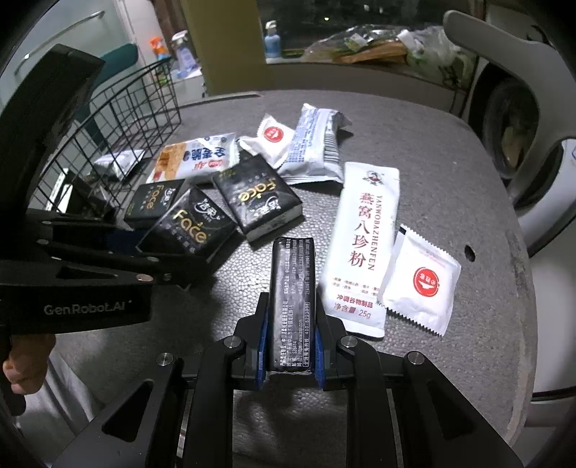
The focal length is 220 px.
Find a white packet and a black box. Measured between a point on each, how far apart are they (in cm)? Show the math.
White packet: at (363, 234), depth ≈ 15.5 cm
Black box: at (261, 200), depth ≈ 16.4 cm
Difference in the image plane ≈ 7.8 cm
Depth difference = 16.4 - 15.5 = 0.9 cm
Total distance = √(difference in the image plane² + depth difference²) = √(7.8² + 0.9²) = 7.9 cm
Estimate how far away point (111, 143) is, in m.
0.33
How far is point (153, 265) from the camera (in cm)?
10.2
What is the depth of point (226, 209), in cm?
19.3
